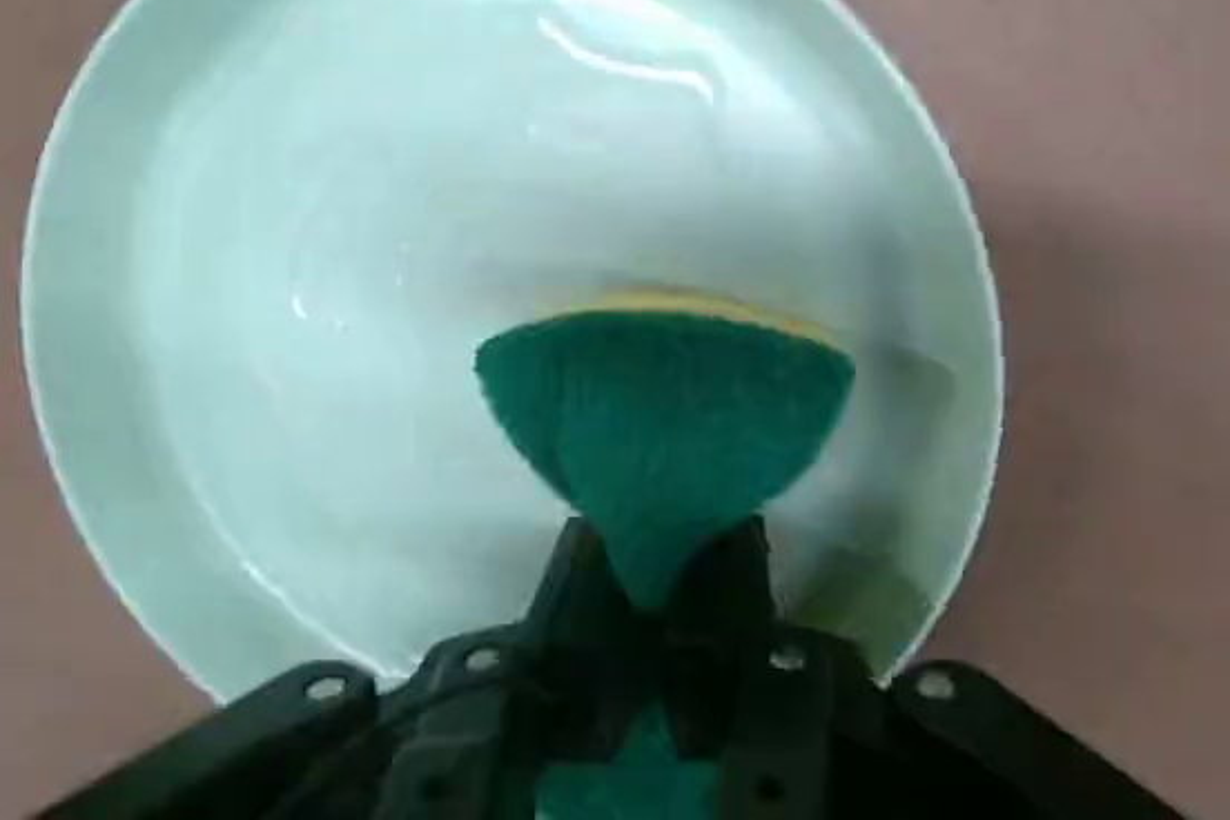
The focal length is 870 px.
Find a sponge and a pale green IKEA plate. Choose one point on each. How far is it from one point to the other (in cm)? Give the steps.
Sponge: at (665, 415), depth ≈ 12.8 cm
Pale green IKEA plate: at (337, 197), depth ≈ 17.0 cm
Offset in the image plane ≈ 7.7 cm
Depth offset = 17.0 - 12.8 = 4.2 cm
Distance = sqrt(offset in the image plane^2 + depth offset^2) = sqrt(7.7^2 + 4.2^2) = 8.8 cm
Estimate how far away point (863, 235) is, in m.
0.157
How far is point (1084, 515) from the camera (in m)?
0.167
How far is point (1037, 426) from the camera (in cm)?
16.5
